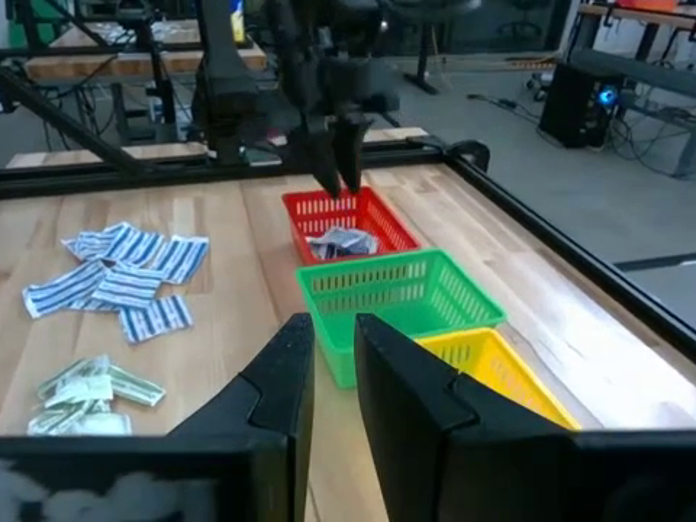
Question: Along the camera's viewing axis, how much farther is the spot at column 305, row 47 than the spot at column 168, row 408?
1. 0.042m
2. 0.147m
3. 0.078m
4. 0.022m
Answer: 3

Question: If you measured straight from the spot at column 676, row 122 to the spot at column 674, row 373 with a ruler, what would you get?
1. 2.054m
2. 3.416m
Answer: 2

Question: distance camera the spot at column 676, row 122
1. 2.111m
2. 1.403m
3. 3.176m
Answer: 3

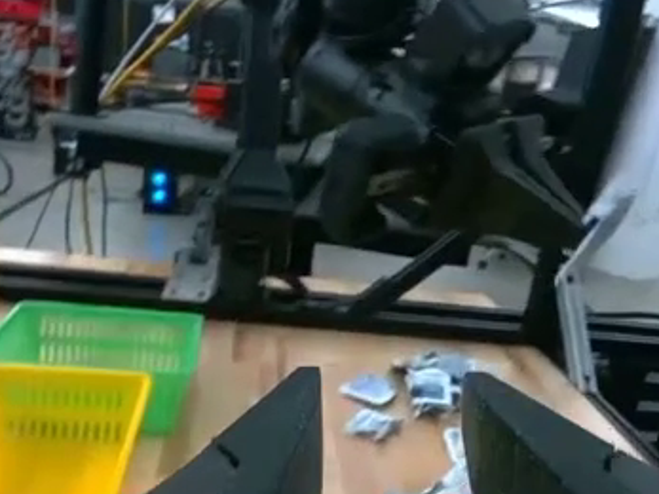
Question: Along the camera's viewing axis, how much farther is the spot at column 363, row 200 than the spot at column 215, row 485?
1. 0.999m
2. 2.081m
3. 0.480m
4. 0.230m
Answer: 4

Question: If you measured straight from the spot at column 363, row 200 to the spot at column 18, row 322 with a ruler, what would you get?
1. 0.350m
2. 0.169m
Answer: 1

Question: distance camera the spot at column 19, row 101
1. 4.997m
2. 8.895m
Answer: 1

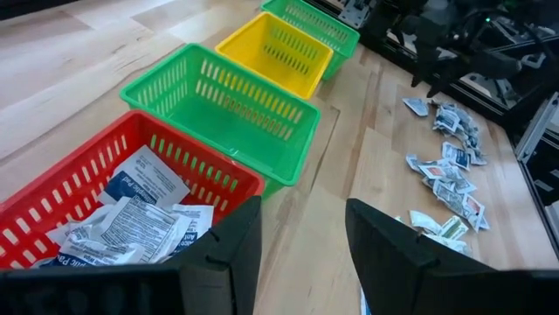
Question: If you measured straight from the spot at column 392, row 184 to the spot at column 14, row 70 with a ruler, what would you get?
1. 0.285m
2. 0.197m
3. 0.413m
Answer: 3

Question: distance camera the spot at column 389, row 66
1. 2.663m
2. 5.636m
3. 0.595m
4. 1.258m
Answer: 3

